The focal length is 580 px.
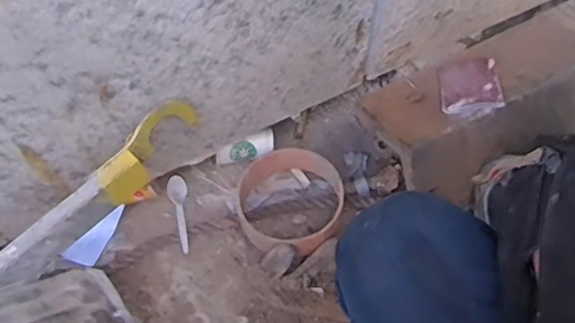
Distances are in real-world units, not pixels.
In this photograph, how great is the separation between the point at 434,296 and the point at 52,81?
42.5 centimetres

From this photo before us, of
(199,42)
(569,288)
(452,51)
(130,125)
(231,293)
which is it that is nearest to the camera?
(569,288)

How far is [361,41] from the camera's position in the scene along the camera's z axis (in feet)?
2.67

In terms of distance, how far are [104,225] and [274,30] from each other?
1.414 ft

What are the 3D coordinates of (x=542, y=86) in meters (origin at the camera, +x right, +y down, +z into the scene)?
(0.347, -0.102, 0.806)

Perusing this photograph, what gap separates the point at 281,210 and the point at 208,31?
357 millimetres

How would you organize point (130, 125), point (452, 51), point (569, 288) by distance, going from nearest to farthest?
point (569, 288)
point (130, 125)
point (452, 51)

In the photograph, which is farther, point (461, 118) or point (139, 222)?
point (139, 222)

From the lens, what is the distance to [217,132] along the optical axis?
83.1 cm

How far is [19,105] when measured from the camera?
600 millimetres

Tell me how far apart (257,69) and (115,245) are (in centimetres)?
37.9

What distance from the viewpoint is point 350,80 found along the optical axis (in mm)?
884

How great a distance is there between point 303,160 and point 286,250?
0.545 ft

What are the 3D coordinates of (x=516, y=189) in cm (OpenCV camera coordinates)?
(16.4, 2.0, 42.0)

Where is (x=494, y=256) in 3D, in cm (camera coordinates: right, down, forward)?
(15.1, 7.0, 42.8)

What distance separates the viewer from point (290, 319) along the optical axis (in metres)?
0.84

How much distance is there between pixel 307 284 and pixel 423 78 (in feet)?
1.16

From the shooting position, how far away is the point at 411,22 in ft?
2.73

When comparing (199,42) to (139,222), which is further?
(139,222)

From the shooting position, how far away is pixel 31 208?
0.76 meters

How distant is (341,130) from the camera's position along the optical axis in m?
0.99

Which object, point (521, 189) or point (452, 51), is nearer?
point (521, 189)

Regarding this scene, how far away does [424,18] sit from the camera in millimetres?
842
